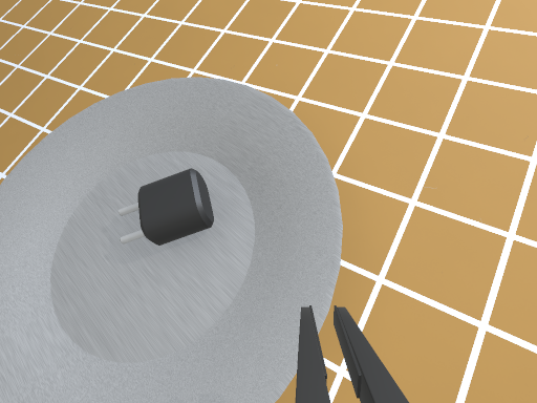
Depth-wise, along the approach, the plug @ (171, 208) lies in front of the fingers by 78 mm.
In the left-right direction, the plug @ (171, 208) is displaced from the claw by 71 mm to the left.
To line the gripper up with the spot at pixel (356, 223), it needs to move 30 mm to the right.
The planar move that aligns the end effector with the spot at pixel (127, 109) is 120 mm to the left and 74 mm up.
The sideways correction needed to align the end effector with the plate @ (179, 291) is 68 mm to the left.
The horizontal and vertical correction to target the spot at pixel (531, 210) is 114 mm to the right and 20 mm up.
In the tool frame, the up-or-down offset from the tool line to the plug @ (171, 208) is 18 mm up.
